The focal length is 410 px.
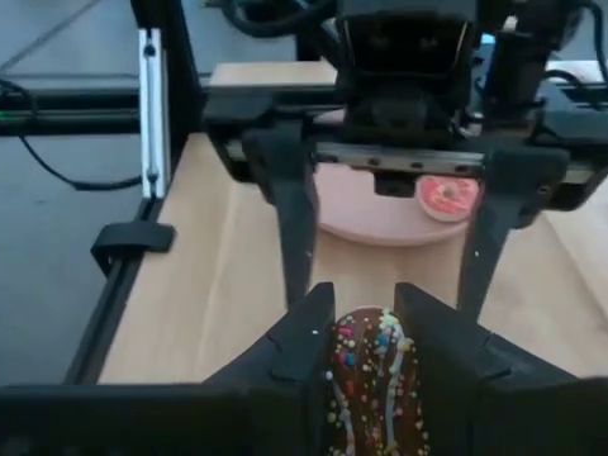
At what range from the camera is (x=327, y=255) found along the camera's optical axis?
32.1 centimetres

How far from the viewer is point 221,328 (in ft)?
0.913

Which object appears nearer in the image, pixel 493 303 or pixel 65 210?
pixel 493 303

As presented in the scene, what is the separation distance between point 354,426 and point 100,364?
0.751 ft

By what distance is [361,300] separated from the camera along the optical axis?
28.8 cm

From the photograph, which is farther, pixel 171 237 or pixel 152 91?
pixel 152 91

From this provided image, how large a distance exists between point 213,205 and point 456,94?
25.5cm

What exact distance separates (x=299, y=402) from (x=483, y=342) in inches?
1.46

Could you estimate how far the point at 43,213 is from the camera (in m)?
1.649

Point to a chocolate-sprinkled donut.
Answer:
(369, 373)

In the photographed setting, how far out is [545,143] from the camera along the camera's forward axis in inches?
5.85

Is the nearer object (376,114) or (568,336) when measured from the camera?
(376,114)

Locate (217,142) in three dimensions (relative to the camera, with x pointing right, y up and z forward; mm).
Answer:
(-37, 37, 183)

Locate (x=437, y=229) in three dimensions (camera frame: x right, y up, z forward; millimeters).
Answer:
(105, -2, 317)

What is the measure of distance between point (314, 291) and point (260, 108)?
108 mm

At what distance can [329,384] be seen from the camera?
0.088 metres

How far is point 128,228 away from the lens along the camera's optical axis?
0.339m

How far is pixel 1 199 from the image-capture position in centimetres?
173.4
